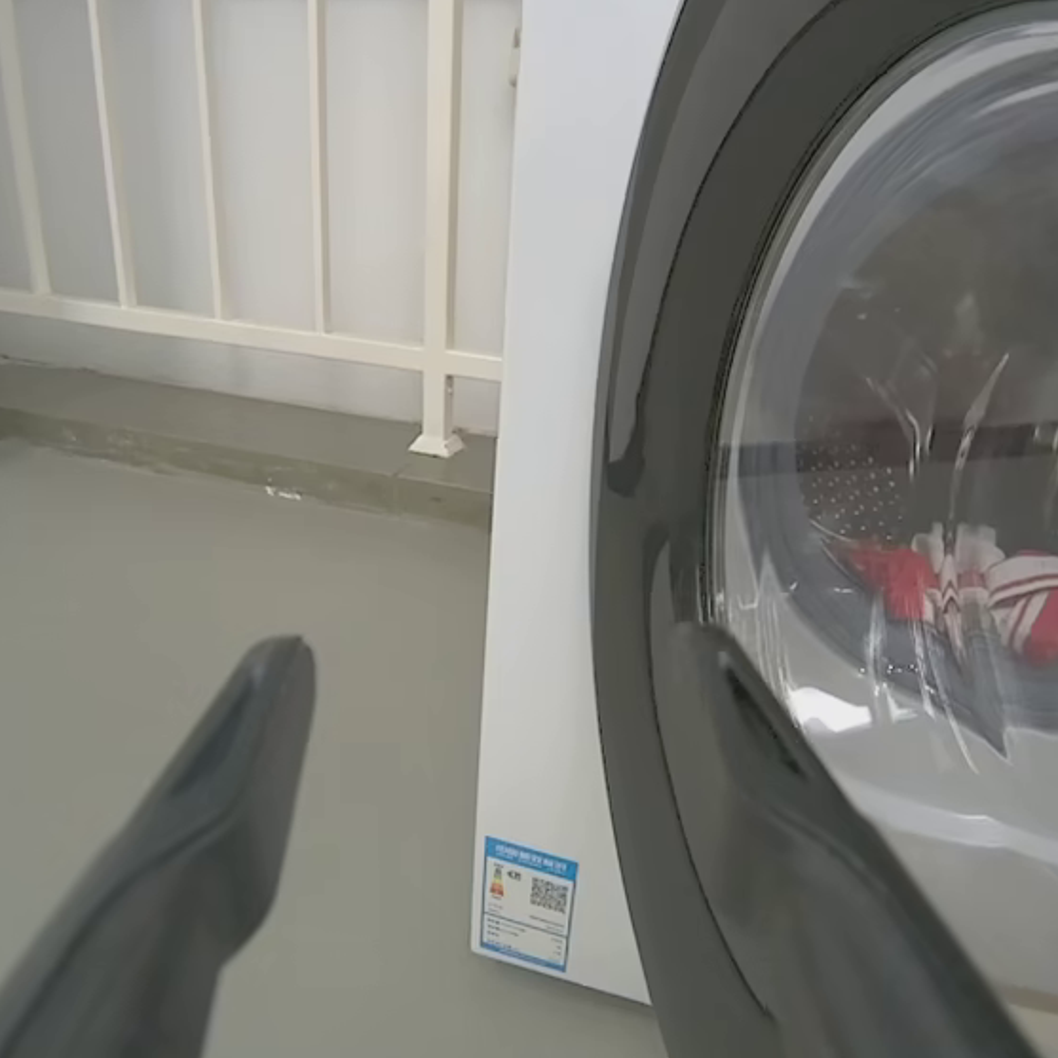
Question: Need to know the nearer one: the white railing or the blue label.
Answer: blue label

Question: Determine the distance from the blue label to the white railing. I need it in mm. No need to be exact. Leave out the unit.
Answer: 1053

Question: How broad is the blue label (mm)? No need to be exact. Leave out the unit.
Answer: 64

